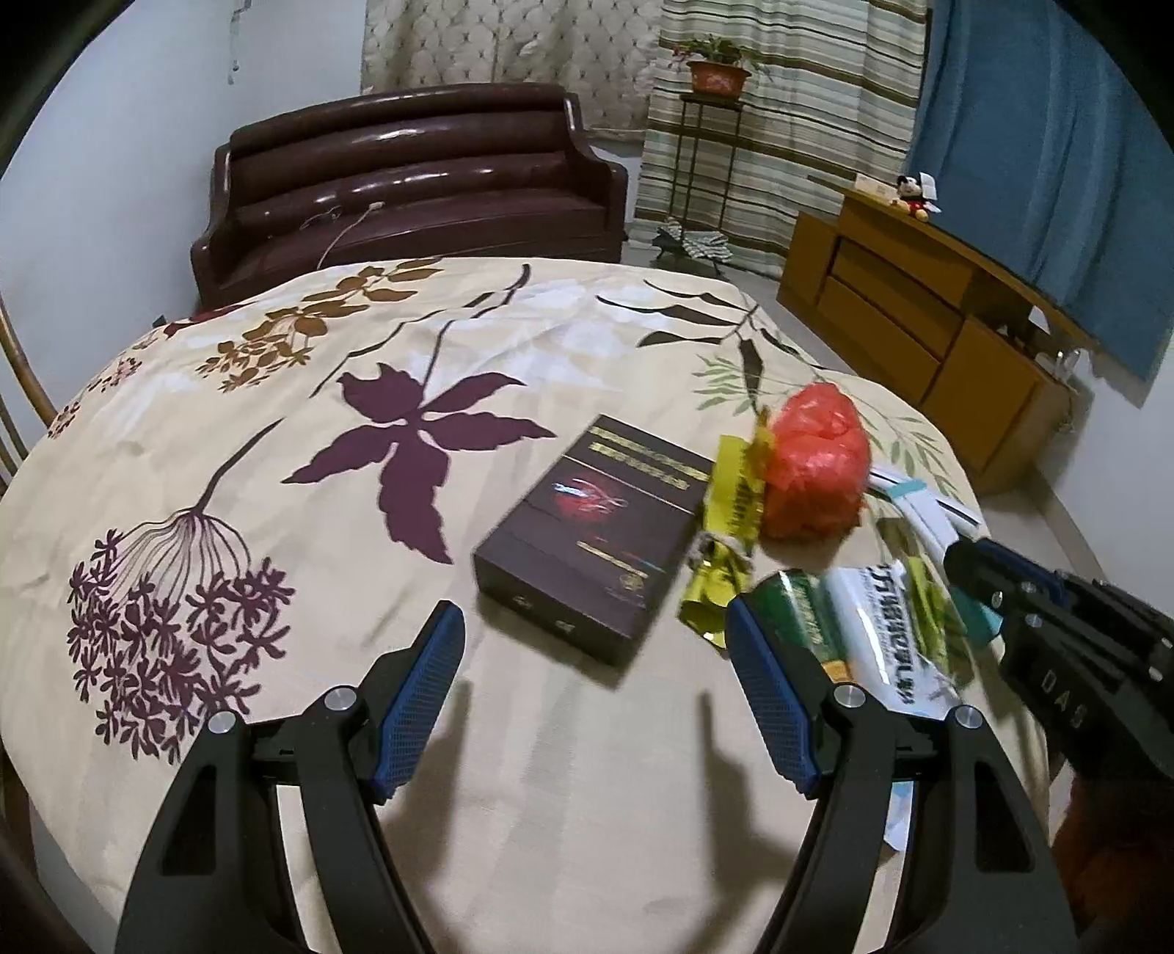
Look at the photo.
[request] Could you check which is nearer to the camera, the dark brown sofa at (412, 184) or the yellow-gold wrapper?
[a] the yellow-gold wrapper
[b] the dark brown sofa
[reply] a
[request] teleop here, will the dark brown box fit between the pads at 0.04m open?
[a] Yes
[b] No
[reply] b
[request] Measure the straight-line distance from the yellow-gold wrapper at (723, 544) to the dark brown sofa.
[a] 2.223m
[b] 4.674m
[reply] a
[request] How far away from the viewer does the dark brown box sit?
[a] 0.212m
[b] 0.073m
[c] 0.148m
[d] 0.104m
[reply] c
